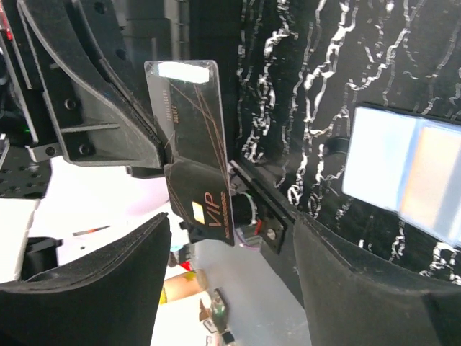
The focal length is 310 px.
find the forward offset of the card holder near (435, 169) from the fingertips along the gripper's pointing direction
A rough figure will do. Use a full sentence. For the fingertips to be even with the card holder, the arm must advance 92mm.
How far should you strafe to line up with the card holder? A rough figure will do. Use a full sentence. The side-to-side move that centers the gripper on the card holder is 174mm right.
